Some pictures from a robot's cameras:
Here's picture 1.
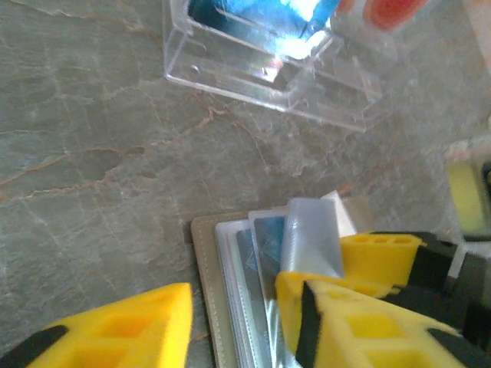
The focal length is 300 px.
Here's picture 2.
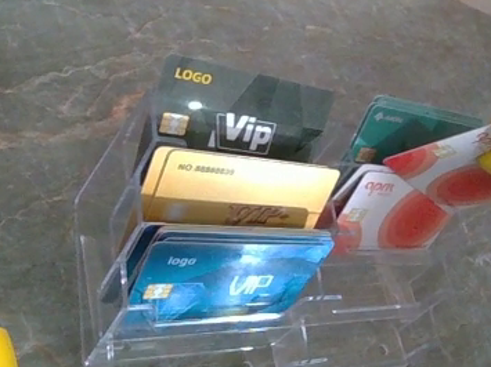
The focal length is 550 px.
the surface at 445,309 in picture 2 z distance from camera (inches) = 15.1
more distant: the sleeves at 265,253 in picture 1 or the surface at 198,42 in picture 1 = surface at 198,42 in picture 1
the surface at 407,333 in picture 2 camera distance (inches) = 13.9
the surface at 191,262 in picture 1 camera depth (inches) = 6.4
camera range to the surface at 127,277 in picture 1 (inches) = 5.6
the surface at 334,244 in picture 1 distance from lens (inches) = 7.3
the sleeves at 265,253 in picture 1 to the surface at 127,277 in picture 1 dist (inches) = 3.0
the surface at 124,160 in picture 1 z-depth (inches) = 6.2
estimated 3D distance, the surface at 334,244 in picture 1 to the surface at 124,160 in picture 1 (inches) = 5.2
